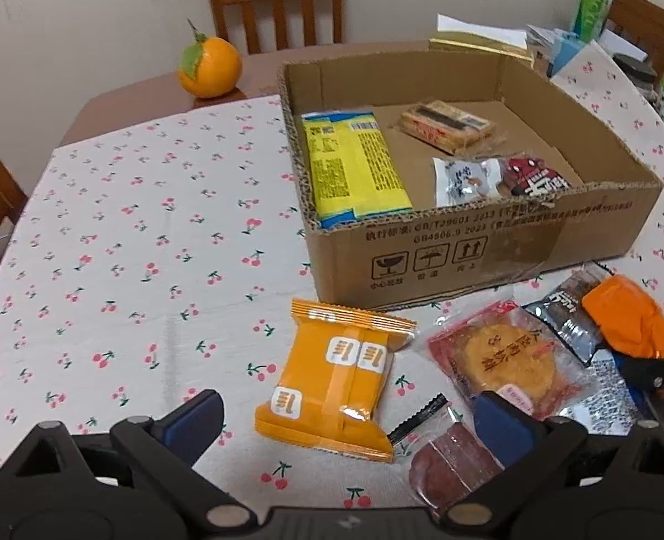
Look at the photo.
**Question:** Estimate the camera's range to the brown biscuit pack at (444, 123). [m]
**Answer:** roughly 0.337 m

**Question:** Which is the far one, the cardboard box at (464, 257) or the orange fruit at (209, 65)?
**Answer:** the orange fruit

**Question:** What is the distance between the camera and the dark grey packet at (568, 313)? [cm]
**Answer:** roughly 23.0 cm

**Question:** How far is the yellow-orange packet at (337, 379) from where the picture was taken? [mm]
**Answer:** roughly 196 mm

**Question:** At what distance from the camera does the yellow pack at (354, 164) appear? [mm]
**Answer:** roughly 301 mm

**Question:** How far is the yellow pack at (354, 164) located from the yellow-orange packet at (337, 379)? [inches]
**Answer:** roughly 6.7 in

